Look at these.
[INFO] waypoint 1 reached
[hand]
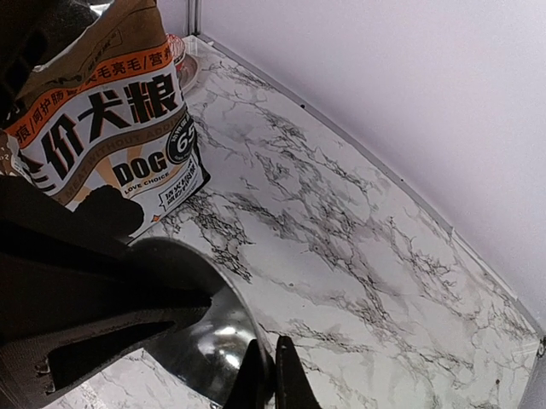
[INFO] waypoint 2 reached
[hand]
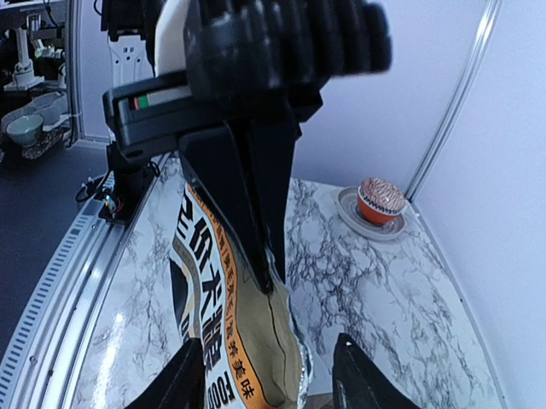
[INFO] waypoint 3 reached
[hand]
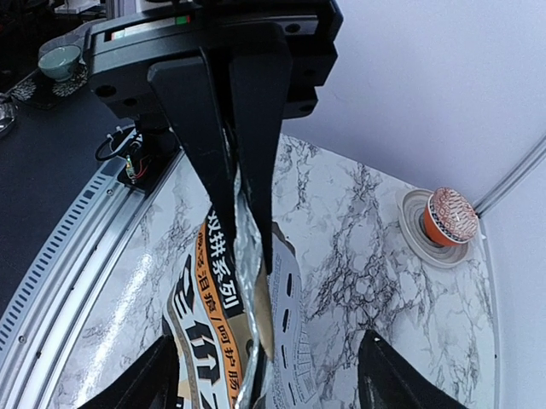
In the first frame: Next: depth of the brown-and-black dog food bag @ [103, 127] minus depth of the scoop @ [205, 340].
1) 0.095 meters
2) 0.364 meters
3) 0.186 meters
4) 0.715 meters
1
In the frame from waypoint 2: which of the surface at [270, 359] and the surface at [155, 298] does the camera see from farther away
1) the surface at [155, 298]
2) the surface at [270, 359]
1
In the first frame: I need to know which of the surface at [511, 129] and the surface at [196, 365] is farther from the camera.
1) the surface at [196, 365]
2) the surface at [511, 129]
2
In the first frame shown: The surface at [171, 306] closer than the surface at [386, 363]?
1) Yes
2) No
1
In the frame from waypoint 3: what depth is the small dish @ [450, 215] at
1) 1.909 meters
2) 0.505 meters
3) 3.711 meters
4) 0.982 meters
2
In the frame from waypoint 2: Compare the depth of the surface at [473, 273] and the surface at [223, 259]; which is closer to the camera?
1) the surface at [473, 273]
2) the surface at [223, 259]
2
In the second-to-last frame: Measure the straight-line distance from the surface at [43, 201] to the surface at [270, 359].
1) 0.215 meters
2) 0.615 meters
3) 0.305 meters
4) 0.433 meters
2
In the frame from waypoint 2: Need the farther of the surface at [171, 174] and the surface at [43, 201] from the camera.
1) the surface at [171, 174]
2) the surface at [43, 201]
1
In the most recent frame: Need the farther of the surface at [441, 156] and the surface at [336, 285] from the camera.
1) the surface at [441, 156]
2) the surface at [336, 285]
1
